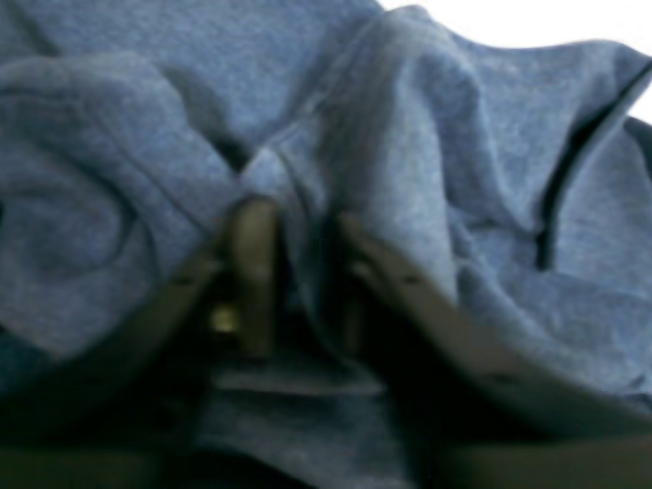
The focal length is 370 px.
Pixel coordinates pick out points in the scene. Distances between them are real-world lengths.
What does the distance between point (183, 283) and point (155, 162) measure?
0.146ft

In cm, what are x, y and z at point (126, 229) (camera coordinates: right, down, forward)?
(-5.9, -0.5, 10.6)

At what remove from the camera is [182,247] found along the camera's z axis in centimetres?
10.5

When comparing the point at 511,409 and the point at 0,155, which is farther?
the point at 0,155

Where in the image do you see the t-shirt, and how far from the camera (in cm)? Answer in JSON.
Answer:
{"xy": [66, 135], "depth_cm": 10.1}

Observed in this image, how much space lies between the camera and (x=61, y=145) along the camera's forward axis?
0.334 ft

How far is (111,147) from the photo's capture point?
0.102m

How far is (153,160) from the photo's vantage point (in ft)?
0.342

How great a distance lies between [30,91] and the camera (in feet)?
0.322

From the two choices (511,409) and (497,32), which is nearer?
(511,409)

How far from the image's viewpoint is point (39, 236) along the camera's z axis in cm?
10.3

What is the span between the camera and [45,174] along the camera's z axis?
3.96 inches

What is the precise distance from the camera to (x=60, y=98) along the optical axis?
0.099 m

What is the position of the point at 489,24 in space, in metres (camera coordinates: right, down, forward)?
(0.076, -0.103, 0.180)

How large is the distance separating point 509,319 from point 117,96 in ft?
0.445

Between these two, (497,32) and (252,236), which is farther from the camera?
(497,32)

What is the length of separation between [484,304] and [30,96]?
0.148m
